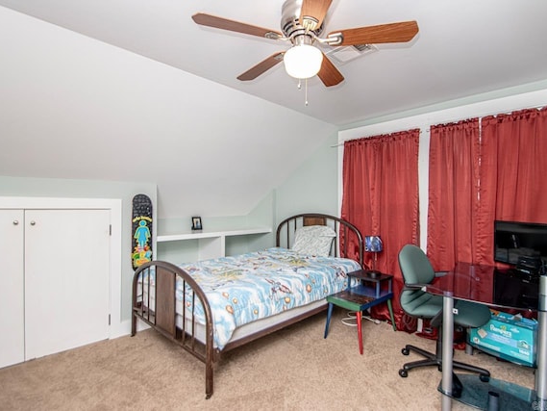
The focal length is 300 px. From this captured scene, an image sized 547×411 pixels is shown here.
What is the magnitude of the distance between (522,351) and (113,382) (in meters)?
3.29

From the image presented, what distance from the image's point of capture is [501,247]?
272 centimetres

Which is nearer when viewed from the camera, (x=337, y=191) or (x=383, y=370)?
(x=383, y=370)

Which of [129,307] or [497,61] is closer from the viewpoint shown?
[497,61]

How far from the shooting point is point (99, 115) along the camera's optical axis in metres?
2.55

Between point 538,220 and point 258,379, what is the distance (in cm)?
275

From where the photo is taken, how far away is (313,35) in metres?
1.61

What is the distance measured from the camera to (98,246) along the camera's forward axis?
306 cm

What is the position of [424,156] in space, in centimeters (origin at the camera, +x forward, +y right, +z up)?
(339, 170, 55)

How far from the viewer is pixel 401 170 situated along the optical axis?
3.49 metres

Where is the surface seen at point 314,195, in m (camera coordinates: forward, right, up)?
(4.50, 0.62, 0.14)

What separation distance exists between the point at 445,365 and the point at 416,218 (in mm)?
1719

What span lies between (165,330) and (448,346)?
2222 mm

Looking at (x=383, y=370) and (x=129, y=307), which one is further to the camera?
(x=129, y=307)

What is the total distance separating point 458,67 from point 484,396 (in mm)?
2482

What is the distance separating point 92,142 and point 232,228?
2.69 meters

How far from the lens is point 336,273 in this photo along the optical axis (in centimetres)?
338

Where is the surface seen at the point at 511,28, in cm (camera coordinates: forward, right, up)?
(196, 154, 115)

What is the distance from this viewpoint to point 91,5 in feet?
5.68

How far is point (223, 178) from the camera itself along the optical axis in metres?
4.17

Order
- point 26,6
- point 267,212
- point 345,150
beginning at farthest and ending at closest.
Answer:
point 267,212 > point 345,150 > point 26,6

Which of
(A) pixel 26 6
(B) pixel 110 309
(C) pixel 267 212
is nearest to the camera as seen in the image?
(A) pixel 26 6

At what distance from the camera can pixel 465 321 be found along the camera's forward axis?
2238 millimetres
